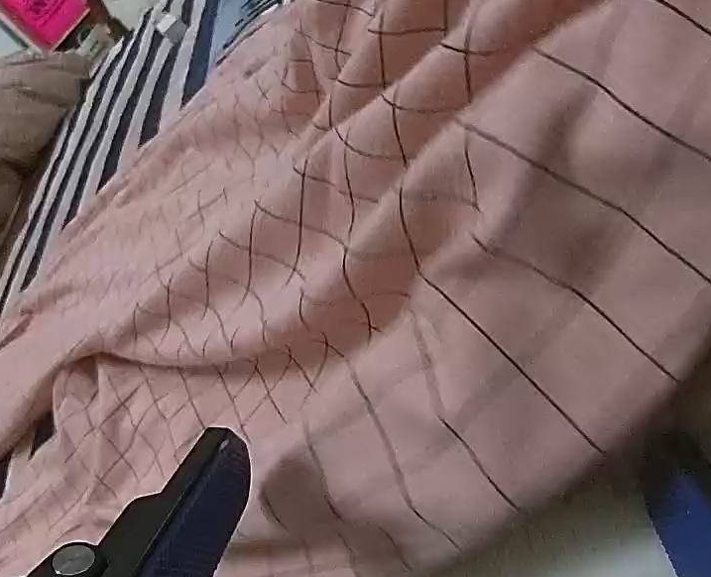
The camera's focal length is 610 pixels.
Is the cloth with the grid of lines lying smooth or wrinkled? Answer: Wrinkled, with loose folds
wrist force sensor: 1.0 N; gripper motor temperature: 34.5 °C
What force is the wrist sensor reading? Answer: 1.0 N
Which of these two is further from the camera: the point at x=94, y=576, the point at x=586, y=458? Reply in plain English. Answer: I'd go with the point at x=586, y=458.
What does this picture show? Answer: A close view of a rumpled pink cloth with a dark grid pattern, with striped fabric behind it and a black gripper finger at the lower left.
